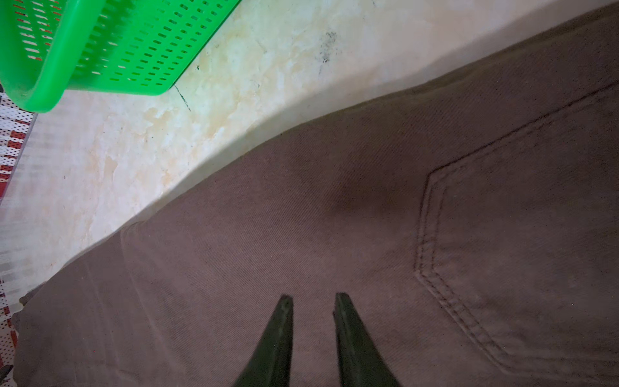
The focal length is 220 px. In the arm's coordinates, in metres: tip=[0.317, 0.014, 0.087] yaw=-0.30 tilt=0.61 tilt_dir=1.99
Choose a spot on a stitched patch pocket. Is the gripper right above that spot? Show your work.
Stitched patch pocket: at (516, 263)
Where the gripper would land: (348, 268)
Error right in the image ~ 0.088 m
Error up in the image ~ 0.018 m
Image right, in the arm's axes = (cos(yaw), sin(yaw)) = (cos(-0.30), sin(-0.30)) = (0.955, -0.296)
Image up, in the arm's axes = (-sin(yaw), cos(yaw)) = (0.296, 0.955)
Move = error right * image right + error up * image up = 0.088 * (0.955, -0.296) + 0.018 * (0.296, 0.955) = (0.089, -0.009) m
New position = tip + move = (0.317, 0.014) + (0.089, -0.009) = (0.406, 0.005) m
Length of the move = sqrt(0.089**2 + (-0.009)**2) = 0.089 m
Lined up (within 0.02 m)? 0.089 >= 0.02, so no
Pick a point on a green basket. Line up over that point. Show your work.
Green basket: at (112, 46)
Where the gripper would land: (348, 268)
Error right in the image ~ -0.156 m
Error up in the image ~ 0.146 m
Image right, in the arm's axes = (cos(yaw), sin(yaw)) = (cos(-0.30), sin(-0.30)) = (0.955, -0.296)
Image up, in the arm's axes = (-sin(yaw), cos(yaw)) = (0.296, 0.955)
Move = error right * image right + error up * image up = -0.156 * (0.955, -0.296) + 0.146 * (0.296, 0.955) = (-0.106, 0.186) m
New position = tip + move = (0.317, 0.014) + (-0.106, 0.186) = (0.211, 0.200) m
Length of the move = sqrt((-0.106)**2 + 0.186**2) = 0.214 m
Already lined up (within 0.02 m)? 0.214 >= 0.02, so no
